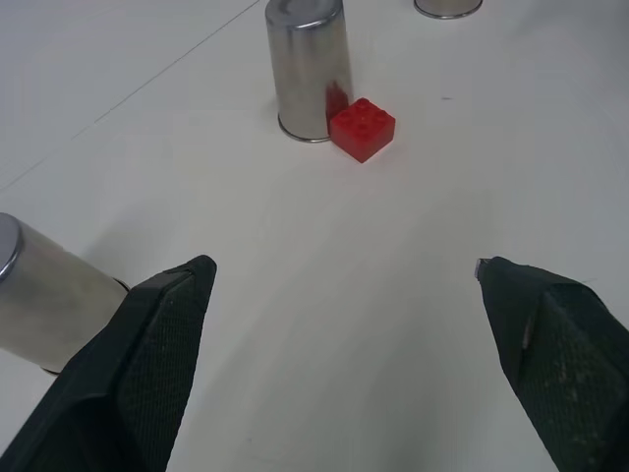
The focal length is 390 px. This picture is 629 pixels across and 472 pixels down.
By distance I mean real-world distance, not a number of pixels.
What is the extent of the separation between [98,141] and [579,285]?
1.096 feet

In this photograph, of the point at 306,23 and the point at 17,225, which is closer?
the point at 17,225

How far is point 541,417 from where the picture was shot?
73 mm

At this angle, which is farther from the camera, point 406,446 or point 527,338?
point 406,446

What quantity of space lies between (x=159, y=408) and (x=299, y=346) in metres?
0.136

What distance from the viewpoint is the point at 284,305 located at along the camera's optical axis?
0.698 feet

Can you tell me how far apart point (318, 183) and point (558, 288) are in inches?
7.60

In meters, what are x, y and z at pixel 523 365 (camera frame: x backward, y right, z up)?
(-0.078, 0.043, -0.026)

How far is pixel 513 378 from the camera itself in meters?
0.082

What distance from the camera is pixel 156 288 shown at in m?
0.075

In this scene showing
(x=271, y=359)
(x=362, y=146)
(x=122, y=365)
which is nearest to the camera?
(x=122, y=365)

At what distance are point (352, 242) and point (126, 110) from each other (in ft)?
0.755

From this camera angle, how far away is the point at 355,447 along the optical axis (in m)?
0.169

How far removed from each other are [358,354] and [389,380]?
20mm

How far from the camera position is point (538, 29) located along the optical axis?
304 mm

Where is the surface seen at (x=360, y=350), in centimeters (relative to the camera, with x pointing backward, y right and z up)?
(-19.4, 2.3, -5.7)

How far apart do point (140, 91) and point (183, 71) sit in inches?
1.63

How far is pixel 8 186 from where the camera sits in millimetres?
294

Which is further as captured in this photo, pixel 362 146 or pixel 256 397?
pixel 362 146

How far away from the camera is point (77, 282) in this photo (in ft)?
0.608

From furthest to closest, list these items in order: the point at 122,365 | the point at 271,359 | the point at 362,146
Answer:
the point at 362,146 > the point at 271,359 > the point at 122,365

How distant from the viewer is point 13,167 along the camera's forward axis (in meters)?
0.305

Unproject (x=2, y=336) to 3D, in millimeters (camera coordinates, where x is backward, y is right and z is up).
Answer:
(-162, -132, -42)
